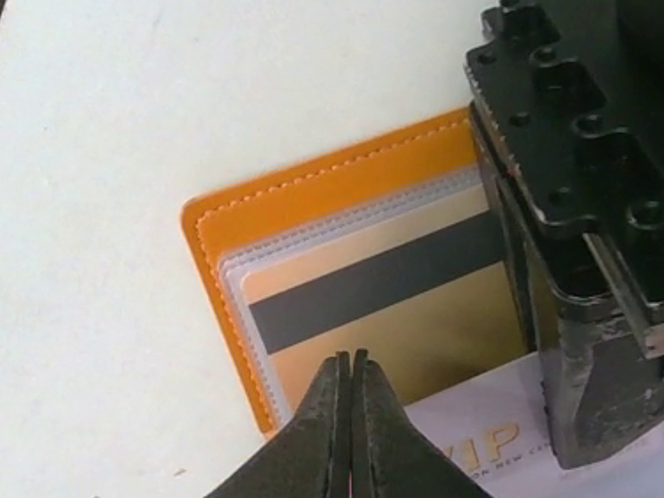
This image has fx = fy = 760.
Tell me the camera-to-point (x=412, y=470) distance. 0.089 meters
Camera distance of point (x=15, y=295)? 0.171 meters
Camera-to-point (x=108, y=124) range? 0.166 meters
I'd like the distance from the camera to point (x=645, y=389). 0.153 meters
